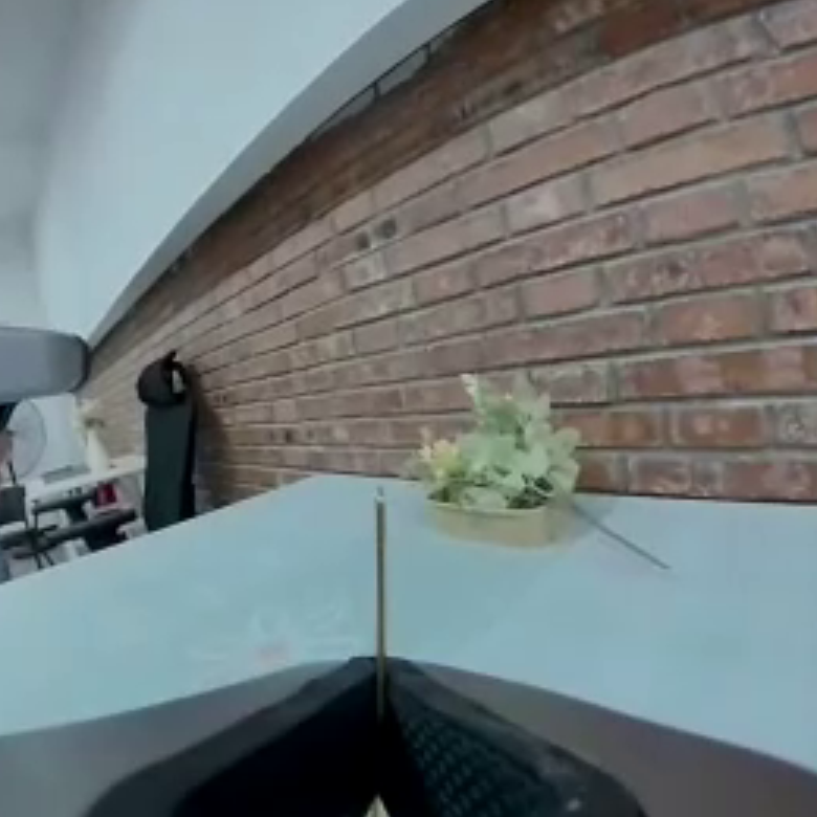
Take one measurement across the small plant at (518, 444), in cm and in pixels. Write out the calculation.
True size ≈ 17.9 cm
Edges: (426, 439), (577, 448)
Size in the image = √((577 − 426)² + (448 − 439)²) = 151 px
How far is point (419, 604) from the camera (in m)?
0.41
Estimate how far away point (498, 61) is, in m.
0.54
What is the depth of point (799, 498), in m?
0.41
